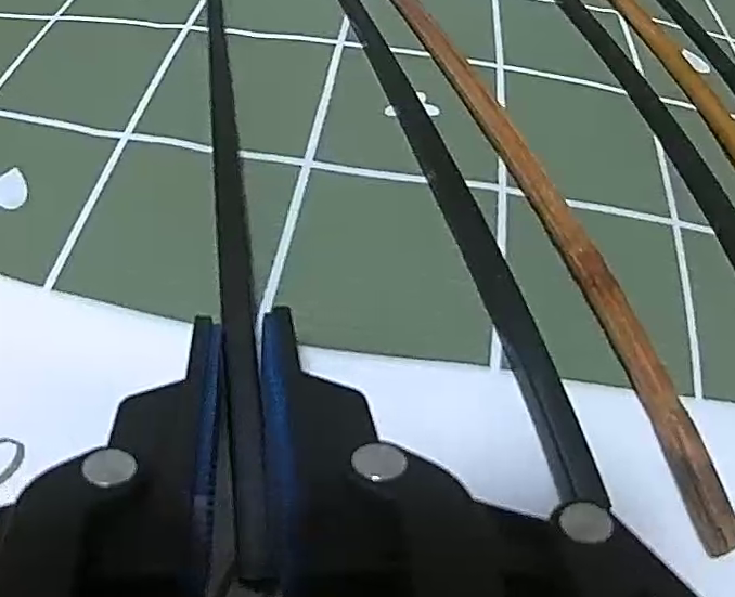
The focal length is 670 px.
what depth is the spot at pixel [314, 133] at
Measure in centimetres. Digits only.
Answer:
16.6
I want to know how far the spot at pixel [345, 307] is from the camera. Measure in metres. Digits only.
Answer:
0.138
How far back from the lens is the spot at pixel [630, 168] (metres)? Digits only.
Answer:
0.170
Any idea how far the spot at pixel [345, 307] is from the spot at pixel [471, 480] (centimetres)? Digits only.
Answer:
4.4
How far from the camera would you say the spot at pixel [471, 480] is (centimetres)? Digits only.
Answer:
11.9
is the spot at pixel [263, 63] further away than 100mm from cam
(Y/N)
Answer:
Y
